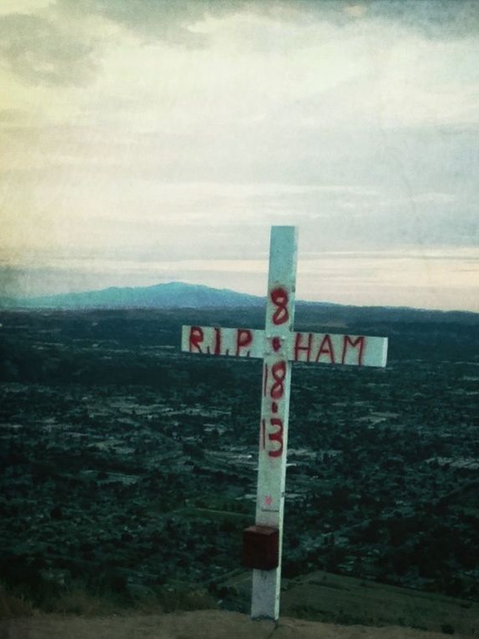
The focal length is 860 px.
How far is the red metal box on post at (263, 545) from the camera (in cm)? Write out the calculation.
Edge pixels: (261, 525), (261, 571)
True size ≈ 18.4 cm
Size in the image = 571 - 525 = 46 px
Depth = focal length * true size / size in the image = 860 * 18.4 / 46 = 344.0 cm
